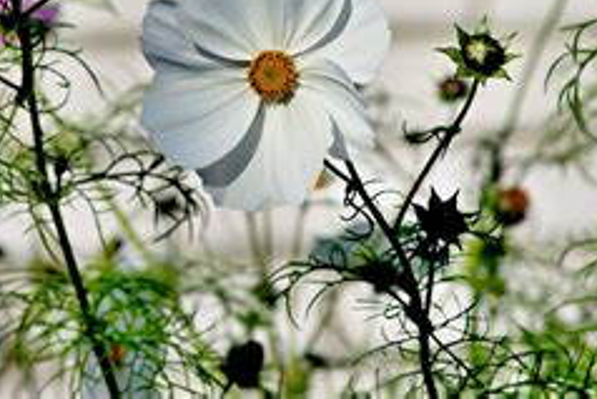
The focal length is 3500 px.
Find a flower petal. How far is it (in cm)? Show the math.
Location: (277, 161)
Opposite edges: (221, 204), (324, 116)
Size in pixels = √((324 - 221)² + (204 - 116)²) = 135 px
Actual size ≈ 3.6 cm
Depth = focal length × actual size / size in pixels = 3500 × 3.6 / 135 = 93.3 cm
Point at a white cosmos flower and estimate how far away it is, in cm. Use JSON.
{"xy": [262, 74], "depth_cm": 94.2}
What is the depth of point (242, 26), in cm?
95.1
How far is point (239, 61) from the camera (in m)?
0.950
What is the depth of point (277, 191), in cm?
92.5
